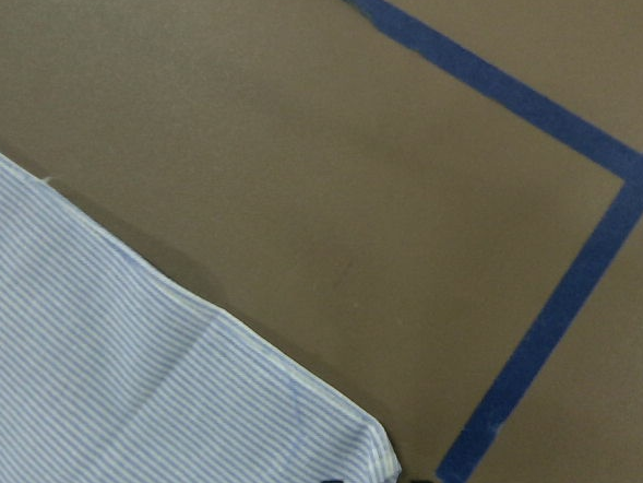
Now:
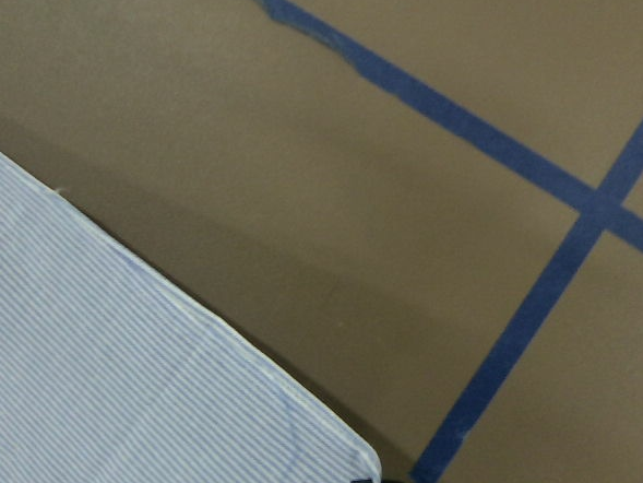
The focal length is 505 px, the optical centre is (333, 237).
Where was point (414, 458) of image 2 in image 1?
[441, 453]
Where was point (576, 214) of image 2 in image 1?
[621, 182]
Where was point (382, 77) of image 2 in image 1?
[402, 32]
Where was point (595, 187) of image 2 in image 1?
[641, 151]
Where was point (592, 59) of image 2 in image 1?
[636, 10]
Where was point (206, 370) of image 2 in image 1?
[211, 359]
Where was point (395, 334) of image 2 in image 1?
[419, 318]
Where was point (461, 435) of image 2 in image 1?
[493, 428]
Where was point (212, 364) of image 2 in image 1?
[217, 352]
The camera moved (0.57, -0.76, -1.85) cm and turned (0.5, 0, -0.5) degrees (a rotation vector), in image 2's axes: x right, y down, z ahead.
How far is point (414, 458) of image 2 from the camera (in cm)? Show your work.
Match in image 1: (441, 453)
Lens distortion: small
Without the rotation = (441, 453) rotated by (-0.5, 0, 0.5) degrees = (439, 459)
Disparity in x = 439 - 414 = 25 px
Pixels from centre = 439 - 333 = 106 px
Depth = (focal length * move right - pixels from centre * move ahead) / disparity = (505 * 0.57 - 106 * (-1.85)) / 25 = (287.85 - (-196.1)) / 25 = 483.95 / 25 = 19.4 cm
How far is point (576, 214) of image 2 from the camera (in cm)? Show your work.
Match in image 1: (621, 182)
Lens distortion: small
Without the rotation = (621, 182) rotated by (-0.5, 0, 0.5) degrees = (621, 189)
Disparity in x = 621 - 576 = 45 px
Pixels from centre = 621 - 333 = 288 px
Depth = (focal length * move right - pixels from centre * move ahead) / disparity = (505 * 0.57 - 288 * (-1.85)) / 45 = (287.85 - (-532.8)) / 45 = 820.65 / 45 = 18.2 cm
